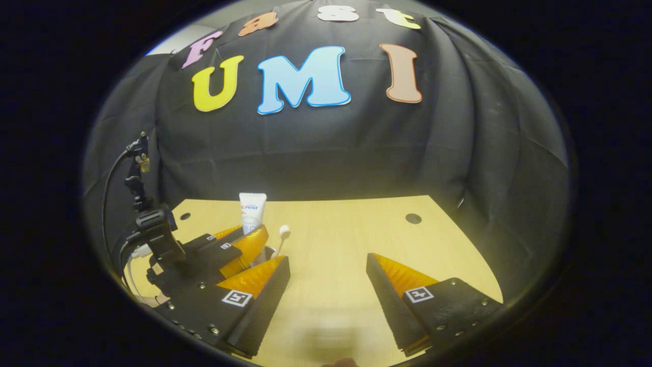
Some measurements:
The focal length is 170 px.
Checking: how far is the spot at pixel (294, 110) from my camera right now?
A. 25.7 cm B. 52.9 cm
B
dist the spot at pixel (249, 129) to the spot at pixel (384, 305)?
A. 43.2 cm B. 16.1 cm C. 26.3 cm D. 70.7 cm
D
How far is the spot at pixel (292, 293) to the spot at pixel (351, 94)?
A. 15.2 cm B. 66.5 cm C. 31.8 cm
B
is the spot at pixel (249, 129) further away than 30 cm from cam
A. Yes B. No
A
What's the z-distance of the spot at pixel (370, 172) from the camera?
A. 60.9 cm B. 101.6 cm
A
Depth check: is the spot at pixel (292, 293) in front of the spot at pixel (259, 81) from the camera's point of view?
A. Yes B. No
A
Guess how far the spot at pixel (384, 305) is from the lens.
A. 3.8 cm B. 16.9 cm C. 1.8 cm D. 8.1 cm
D
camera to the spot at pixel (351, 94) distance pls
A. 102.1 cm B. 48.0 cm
B
